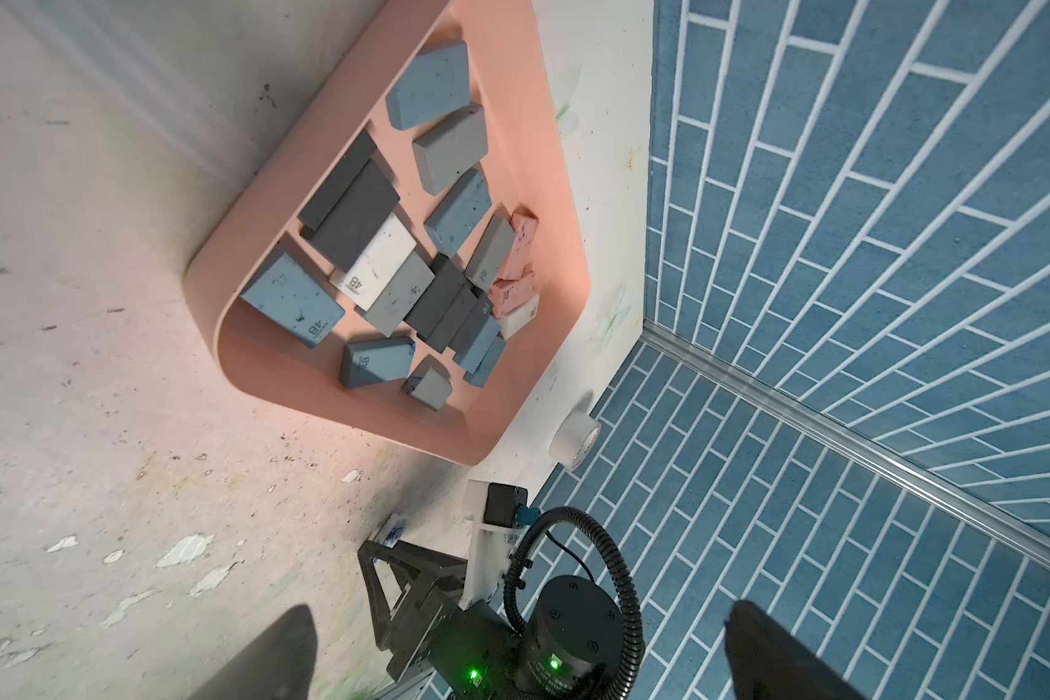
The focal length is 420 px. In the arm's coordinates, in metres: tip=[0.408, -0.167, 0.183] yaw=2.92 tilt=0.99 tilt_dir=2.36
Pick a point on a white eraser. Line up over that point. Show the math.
White eraser: at (376, 263)
Where the gripper would land: (199, 316)
Gap right in the image ≈ 0.076 m
Gap up in the image ≈ -0.032 m (measured in the arm's xy plane; from this camera angle, the point appears above the landing spot)
Image right, in the arm's axes = (cos(yaw), sin(yaw)) = (cos(2.92), sin(2.92)) = (-0.976, 0.220)
Image up, in the arm's axes = (-sin(yaw), cos(yaw)) = (-0.220, -0.976)
Move = gap right · image right + gap up · image up = 0.076 · (-0.976, 0.220) + (-0.032) · (-0.220, -0.976) = (-0.067, 0.048) m
New position = tip + move = (0.408, -0.167) + (-0.067, 0.048) = (0.341, -0.119) m
Length of the move = √((-0.067)² + 0.048²) = 0.082 m
Already lined up (within 0.02 m)? 0.082 ≥ 0.02, so no
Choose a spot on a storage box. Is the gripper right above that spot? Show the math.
Storage box: at (544, 185)
Where the gripper would land: (199, 316)
Gap right in the image ≈ 0.202 m
Gap up in the image ≈ -0.047 m (measured in the arm's xy plane; from this camera angle, the point appears above the landing spot)
Image right, in the arm's axes = (cos(yaw), sin(yaw)) = (cos(2.92), sin(2.92)) = (-0.976, 0.220)
Image up, in the arm's axes = (-sin(yaw), cos(yaw)) = (-0.220, -0.976)
Move = gap right · image right + gap up · image up = 0.202 · (-0.976, 0.220) + (-0.047) · (-0.220, -0.976) = (-0.187, 0.090) m
New position = tip + move = (0.408, -0.167) + (-0.187, 0.090) = (0.221, -0.077) m
Length of the move = √((-0.187)² + 0.090²) = 0.208 m
Lined up (within 0.02 m)? 0.208 ≥ 0.02, so no
